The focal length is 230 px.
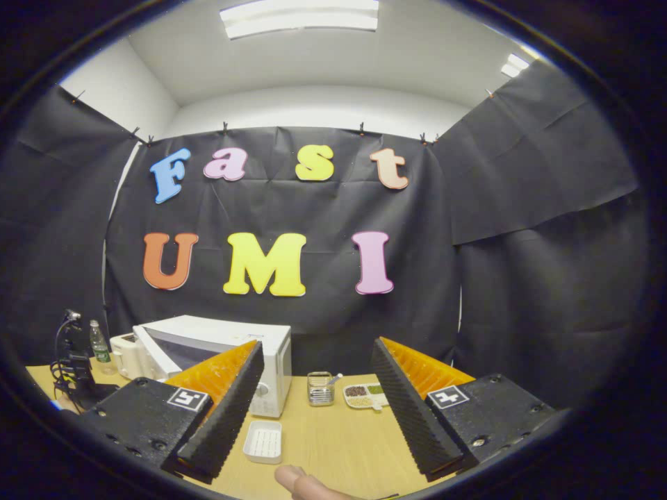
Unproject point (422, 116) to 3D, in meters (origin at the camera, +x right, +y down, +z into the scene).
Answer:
(0.894, -1.442, 1.642)

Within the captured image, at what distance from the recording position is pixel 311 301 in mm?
876

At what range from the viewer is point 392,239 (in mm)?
966

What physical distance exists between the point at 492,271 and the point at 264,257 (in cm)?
96.5

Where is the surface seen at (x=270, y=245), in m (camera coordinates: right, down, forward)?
(-0.264, -0.022, 0.912)

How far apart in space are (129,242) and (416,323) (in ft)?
4.715

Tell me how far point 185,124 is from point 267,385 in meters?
2.333

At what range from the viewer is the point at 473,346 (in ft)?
2.454

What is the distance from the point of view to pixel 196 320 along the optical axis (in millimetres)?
630

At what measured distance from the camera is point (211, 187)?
920mm

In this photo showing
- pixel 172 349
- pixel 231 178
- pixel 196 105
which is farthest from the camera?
pixel 196 105

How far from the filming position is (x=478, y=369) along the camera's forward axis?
0.668m

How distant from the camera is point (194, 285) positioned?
80.6 centimetres

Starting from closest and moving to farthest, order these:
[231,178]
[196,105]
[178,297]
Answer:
1. [178,297]
2. [231,178]
3. [196,105]

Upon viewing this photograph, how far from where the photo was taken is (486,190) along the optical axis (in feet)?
2.592

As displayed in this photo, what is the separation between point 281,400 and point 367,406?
241 millimetres

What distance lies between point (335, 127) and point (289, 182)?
20.92 inches

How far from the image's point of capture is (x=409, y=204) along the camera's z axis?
100.5 cm

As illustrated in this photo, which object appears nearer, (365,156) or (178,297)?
(178,297)

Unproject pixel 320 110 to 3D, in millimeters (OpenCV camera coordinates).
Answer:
(-67, -1337, 1523)

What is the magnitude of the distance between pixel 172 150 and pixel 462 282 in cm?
172.6

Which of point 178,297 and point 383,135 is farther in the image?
point 383,135
